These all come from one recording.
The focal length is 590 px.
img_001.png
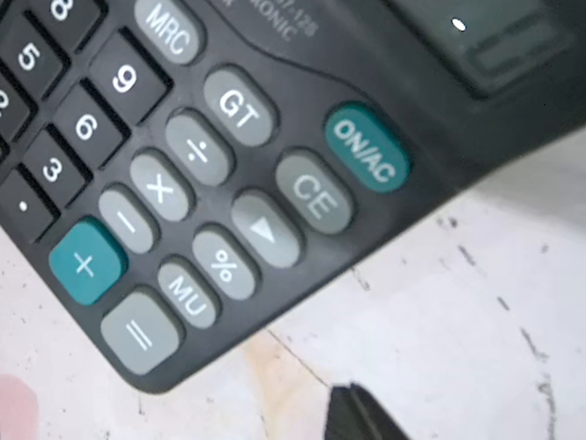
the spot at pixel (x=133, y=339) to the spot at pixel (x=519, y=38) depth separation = 0.060 metres
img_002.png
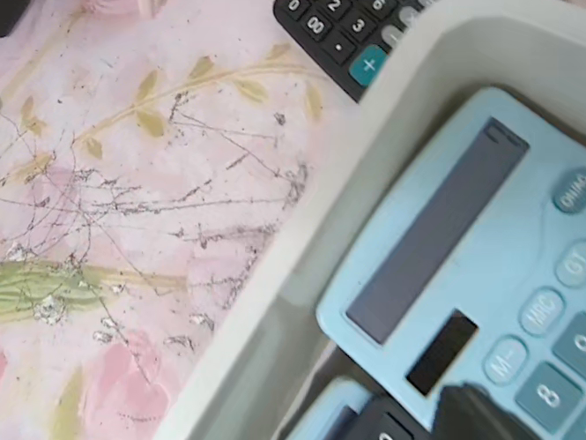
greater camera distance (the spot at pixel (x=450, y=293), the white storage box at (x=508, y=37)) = The spot at pixel (x=450, y=293)
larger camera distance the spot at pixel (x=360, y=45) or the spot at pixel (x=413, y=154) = The spot at pixel (x=360, y=45)
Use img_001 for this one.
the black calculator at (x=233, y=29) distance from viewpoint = 0.114 metres
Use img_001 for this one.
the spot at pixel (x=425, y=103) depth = 0.110 metres
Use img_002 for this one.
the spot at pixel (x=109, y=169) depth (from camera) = 0.421 metres
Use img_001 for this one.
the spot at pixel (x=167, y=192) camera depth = 0.134 metres
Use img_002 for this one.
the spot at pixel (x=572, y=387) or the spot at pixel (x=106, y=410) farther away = The spot at pixel (x=106, y=410)
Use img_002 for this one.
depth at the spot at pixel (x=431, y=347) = 0.266 metres
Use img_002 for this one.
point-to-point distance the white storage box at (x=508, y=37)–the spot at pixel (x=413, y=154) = 0.060 metres
